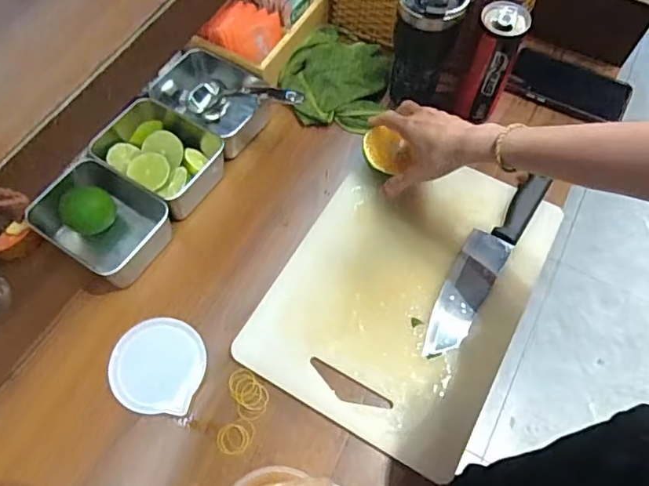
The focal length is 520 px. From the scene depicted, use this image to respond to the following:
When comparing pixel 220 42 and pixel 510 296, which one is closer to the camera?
pixel 510 296

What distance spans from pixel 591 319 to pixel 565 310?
0.072 m

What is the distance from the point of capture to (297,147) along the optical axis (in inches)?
26.77

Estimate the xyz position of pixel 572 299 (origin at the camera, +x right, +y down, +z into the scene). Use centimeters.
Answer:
(68.5, 15.5, 147.0)

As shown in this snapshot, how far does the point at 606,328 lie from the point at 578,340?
94 millimetres

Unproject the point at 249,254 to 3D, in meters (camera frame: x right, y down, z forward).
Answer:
(-0.088, 0.013, 0.610)

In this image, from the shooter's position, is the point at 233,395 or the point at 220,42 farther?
the point at 220,42

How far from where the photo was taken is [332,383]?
1.760ft

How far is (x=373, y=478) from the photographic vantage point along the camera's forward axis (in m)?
0.495

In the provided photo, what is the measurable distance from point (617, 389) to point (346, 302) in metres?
1.090

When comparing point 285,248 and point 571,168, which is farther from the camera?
point 285,248

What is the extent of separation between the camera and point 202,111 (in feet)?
2.217

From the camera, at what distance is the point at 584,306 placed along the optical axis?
4.793 ft

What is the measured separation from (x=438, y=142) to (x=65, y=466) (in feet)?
1.597

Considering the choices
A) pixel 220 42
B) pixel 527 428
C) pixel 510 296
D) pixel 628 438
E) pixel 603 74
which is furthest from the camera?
pixel 527 428

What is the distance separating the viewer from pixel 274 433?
1.685 feet

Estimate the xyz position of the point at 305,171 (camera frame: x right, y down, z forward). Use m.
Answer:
(-0.024, -0.092, 0.663)

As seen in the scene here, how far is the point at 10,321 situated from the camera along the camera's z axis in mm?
554

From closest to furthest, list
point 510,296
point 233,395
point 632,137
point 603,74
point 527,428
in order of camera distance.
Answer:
point 632,137 → point 233,395 → point 510,296 → point 603,74 → point 527,428

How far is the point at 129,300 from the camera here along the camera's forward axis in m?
0.569

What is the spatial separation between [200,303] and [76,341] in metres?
0.137

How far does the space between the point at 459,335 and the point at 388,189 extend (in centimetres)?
17.7

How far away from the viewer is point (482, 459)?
1274mm
